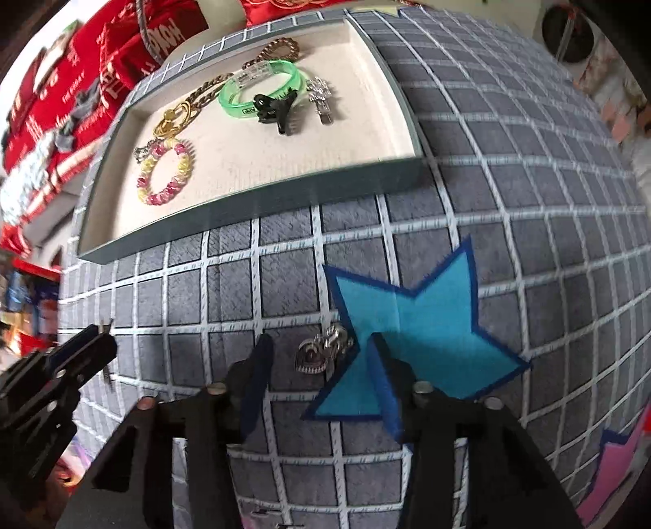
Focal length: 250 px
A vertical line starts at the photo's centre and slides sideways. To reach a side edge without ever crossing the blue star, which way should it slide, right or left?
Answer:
left
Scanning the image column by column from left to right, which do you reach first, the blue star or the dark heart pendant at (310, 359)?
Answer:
the dark heart pendant
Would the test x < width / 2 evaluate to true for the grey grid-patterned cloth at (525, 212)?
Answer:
no
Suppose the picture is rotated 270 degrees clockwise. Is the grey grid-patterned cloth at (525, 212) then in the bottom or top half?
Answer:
top
